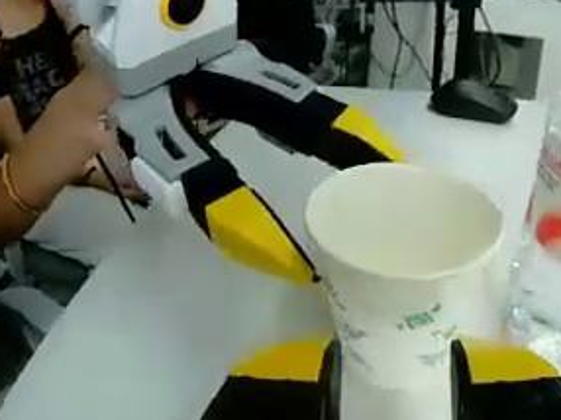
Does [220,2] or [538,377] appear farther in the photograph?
[220,2]

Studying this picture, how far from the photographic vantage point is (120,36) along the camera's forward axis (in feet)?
0.582

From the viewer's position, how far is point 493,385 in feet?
0.265

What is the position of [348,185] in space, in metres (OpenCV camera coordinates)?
(0.027, -0.010, 0.163)

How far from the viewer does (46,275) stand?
77.1 cm

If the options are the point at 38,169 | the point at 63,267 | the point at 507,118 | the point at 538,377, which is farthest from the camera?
the point at 63,267

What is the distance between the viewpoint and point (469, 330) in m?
0.194

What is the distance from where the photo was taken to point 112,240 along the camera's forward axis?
2.672 ft

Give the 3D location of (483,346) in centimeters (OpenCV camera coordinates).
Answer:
(5.3, 4.0, 10.1)

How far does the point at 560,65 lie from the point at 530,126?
1597mm

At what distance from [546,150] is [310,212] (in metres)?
0.095

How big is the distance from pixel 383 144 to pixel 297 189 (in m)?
0.135

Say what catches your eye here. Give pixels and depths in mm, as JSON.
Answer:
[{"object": "cup", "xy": [403, 273], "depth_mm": 125}]

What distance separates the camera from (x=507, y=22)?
4.926 ft

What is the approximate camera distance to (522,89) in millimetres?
1769

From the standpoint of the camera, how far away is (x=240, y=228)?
0.163m

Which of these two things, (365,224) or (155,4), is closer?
(365,224)

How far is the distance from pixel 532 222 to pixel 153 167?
0.545 feet
